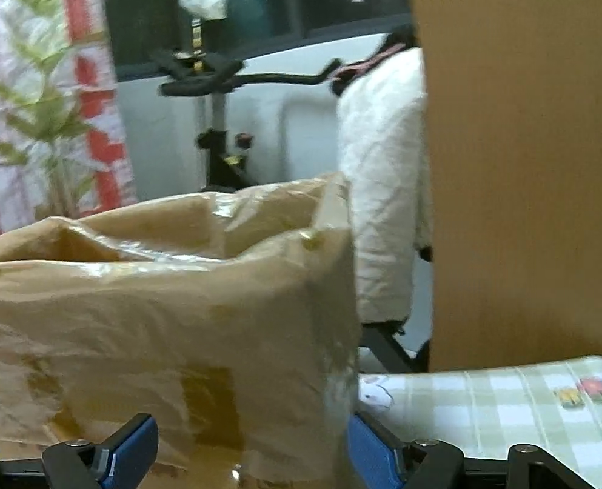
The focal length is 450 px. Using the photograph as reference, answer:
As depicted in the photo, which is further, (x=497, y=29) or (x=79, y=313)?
(x=497, y=29)

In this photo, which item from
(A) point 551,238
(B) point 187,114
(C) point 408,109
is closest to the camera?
(A) point 551,238

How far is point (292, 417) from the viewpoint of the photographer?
0.694 ft

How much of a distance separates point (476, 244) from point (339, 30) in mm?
1151

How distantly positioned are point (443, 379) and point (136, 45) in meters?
1.84

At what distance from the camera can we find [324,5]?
1.54 metres

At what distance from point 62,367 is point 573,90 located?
62.1 centimetres

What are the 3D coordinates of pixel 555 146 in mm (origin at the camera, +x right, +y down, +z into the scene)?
(338, -140, 528)

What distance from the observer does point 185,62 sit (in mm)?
1412

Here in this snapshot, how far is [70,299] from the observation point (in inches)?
8.19

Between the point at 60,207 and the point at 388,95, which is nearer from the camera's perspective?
the point at 388,95

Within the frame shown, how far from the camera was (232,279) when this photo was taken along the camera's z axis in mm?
195

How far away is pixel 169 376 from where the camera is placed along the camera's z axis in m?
0.21

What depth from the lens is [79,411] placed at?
0.23 meters

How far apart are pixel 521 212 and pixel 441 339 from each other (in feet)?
0.84

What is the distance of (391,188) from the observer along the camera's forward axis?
0.84 metres

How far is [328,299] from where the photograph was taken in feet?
0.69

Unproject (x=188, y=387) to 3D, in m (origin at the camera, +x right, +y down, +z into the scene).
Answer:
(-0.055, 0.070, 0.211)

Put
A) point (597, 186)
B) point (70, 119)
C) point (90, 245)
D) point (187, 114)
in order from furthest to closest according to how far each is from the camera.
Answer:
point (187, 114) → point (70, 119) → point (597, 186) → point (90, 245)

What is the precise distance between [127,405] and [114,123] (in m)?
1.17

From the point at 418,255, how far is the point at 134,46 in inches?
59.54

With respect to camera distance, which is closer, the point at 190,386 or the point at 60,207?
the point at 190,386

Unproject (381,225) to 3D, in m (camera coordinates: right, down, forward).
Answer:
(0.153, -0.039, 0.861)
